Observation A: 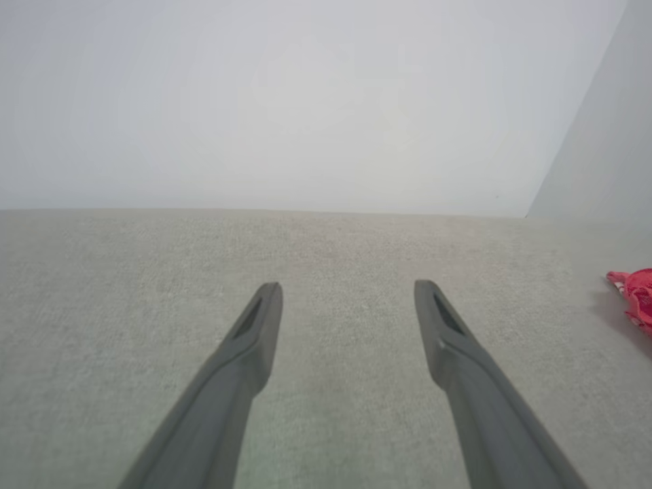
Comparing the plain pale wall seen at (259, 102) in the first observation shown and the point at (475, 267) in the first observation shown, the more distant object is the plain pale wall seen at (259, 102) in the first observation shown.
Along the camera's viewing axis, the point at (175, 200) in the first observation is 54.2 cm out.
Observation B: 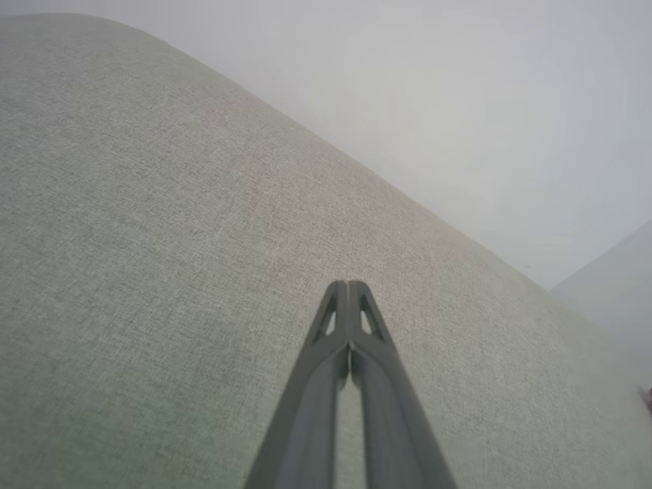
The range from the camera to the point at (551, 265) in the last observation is 74.9 cm.
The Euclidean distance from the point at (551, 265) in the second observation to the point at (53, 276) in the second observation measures 88.7 cm.
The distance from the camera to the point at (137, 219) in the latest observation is 21.0 cm.
